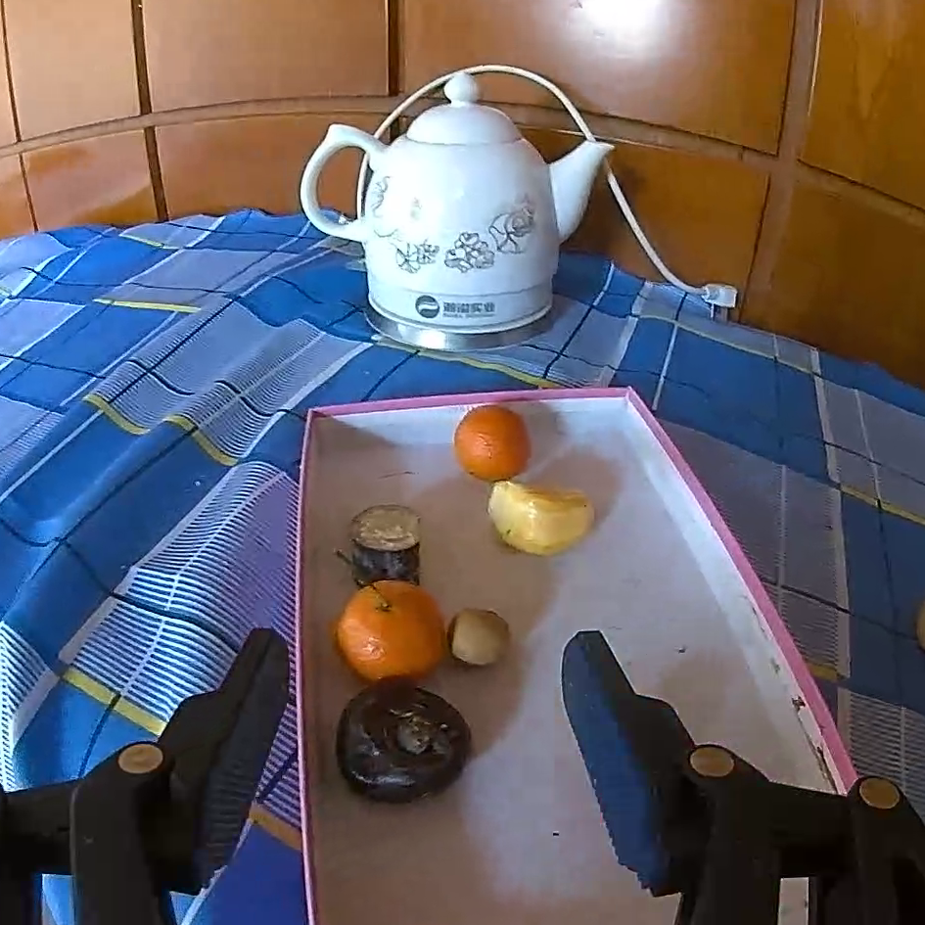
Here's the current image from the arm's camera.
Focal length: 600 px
[request] Should the photographer's focus distance for the small tan fruit seen at (479, 637) be set farther or nearer compared with that for the white ceramic kettle? Return JSON.
[reply] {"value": "nearer"}
[request] Sweeping a ruler's edge top-to-bottom across the picture, which object does it meet first, the white ceramic kettle or the small tan fruit seen at (479, 637)? Return JSON.
[reply] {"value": "the white ceramic kettle"}
